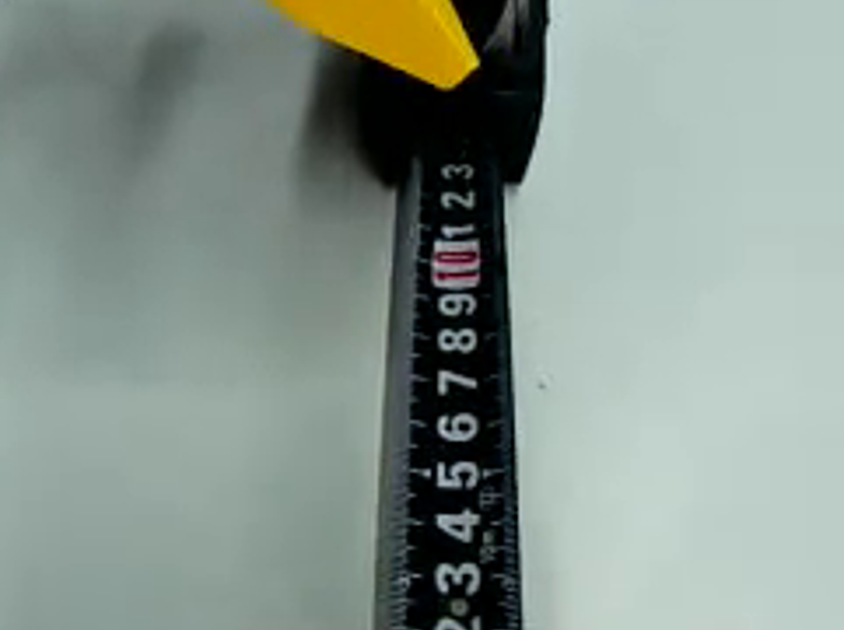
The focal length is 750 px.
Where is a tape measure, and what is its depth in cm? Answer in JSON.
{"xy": [450, 607], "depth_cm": 12.0}
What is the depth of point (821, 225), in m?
0.184
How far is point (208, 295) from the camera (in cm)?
17.8
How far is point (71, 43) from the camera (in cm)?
24.6
